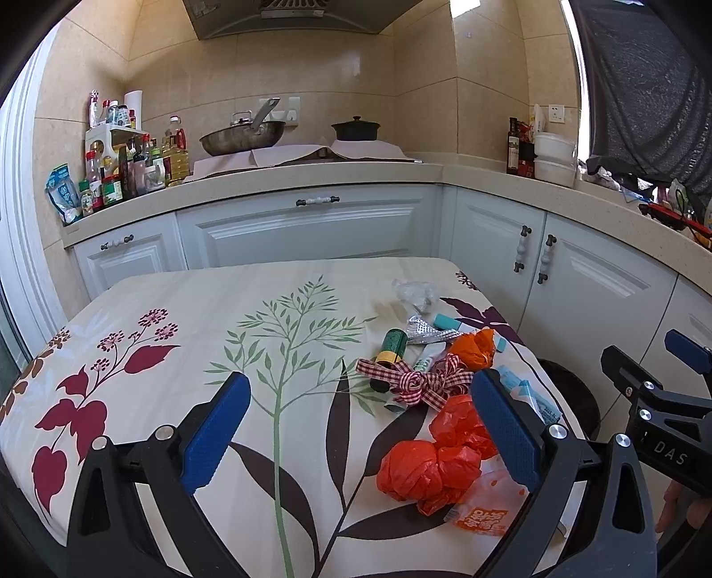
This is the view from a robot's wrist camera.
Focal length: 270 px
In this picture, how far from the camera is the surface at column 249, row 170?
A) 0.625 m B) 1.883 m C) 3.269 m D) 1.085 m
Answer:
A
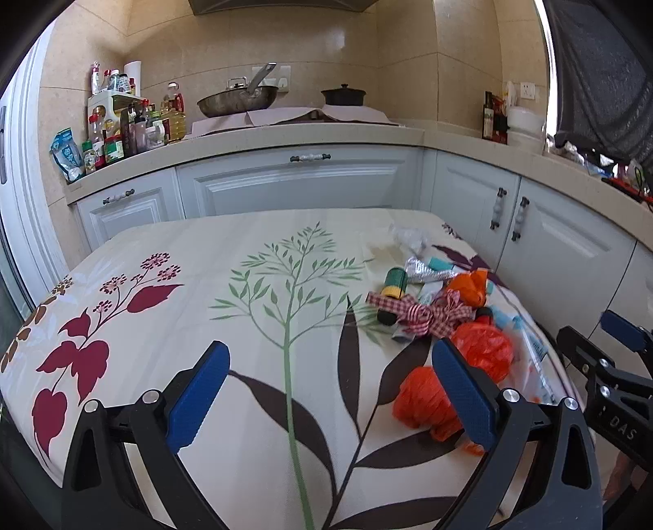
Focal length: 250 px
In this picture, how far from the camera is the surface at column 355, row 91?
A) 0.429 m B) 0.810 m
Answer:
B
